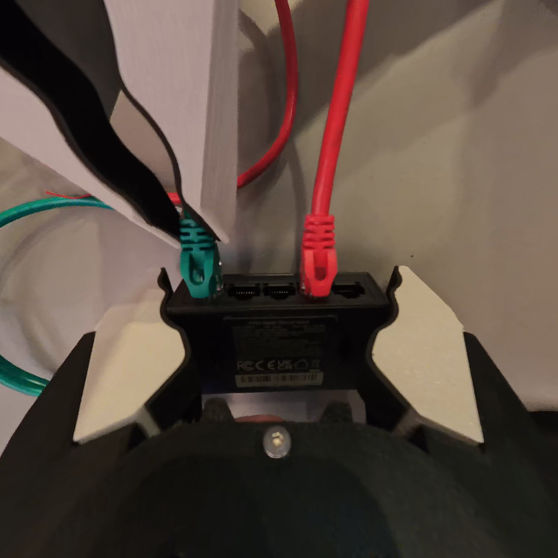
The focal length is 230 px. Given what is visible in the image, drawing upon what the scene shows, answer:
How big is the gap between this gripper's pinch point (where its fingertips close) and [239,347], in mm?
62

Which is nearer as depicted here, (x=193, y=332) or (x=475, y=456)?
(x=475, y=456)

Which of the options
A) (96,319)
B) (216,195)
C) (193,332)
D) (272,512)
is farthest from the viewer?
(96,319)

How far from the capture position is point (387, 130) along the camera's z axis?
0.444ft

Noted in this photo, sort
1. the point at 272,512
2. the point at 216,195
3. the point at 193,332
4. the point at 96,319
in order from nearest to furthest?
the point at 272,512 < the point at 216,195 < the point at 193,332 < the point at 96,319

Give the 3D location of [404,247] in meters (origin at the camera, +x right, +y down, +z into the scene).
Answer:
(0.077, -0.019, 0.143)

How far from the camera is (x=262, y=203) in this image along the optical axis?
14.1 centimetres

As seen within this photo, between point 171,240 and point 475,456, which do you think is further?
point 171,240

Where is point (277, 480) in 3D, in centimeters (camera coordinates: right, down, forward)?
(0.0, 3.8, 4.4)

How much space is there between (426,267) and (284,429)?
135 millimetres

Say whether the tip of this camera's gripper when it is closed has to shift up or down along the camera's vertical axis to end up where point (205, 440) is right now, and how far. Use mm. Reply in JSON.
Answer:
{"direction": "down", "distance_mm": 44}

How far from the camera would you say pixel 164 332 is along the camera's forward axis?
79mm

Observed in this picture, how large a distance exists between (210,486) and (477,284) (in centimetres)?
17.3

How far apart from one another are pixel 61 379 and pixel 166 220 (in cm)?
5.4

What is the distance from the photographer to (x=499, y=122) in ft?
0.438

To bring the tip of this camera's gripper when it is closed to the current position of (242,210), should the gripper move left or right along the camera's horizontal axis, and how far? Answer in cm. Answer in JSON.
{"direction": "left", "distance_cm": 2.2}

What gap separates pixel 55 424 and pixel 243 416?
0.395 ft

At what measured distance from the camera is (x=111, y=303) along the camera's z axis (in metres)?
0.149

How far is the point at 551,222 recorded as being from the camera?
0.139 meters

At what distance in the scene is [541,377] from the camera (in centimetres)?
15.1

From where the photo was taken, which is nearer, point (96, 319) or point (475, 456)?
point (475, 456)

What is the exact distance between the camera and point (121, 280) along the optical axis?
0.147m

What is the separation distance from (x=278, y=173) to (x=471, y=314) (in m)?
0.148

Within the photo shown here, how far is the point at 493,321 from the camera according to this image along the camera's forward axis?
147mm

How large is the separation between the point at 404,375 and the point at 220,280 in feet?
0.230

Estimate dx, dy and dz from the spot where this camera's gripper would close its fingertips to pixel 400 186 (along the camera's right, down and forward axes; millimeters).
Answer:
(72, -44, -4)

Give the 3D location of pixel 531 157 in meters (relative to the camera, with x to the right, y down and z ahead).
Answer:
(0.146, -0.070, 0.135)
